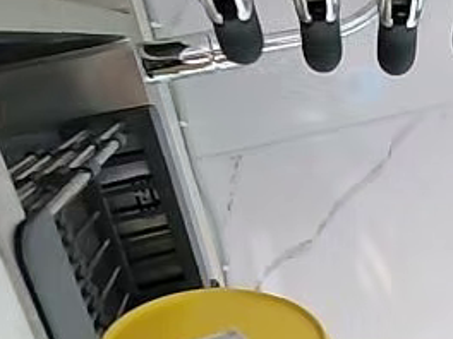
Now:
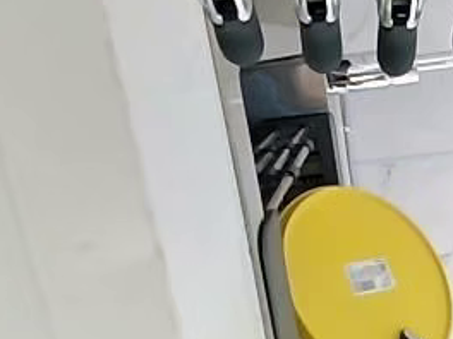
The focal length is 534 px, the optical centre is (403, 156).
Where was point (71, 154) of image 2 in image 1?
out of view
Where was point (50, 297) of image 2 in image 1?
out of view
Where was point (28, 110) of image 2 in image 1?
out of view
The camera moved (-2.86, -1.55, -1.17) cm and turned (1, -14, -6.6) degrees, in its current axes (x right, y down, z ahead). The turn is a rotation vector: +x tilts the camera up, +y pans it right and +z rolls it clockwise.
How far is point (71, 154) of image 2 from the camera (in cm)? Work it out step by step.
Match in image 1: out of view, so can't triangulate
Depth ~ 23.3 cm
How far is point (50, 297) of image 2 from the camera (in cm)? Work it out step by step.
Match in image 1: out of view, so can't triangulate
Depth ~ 25.4 cm
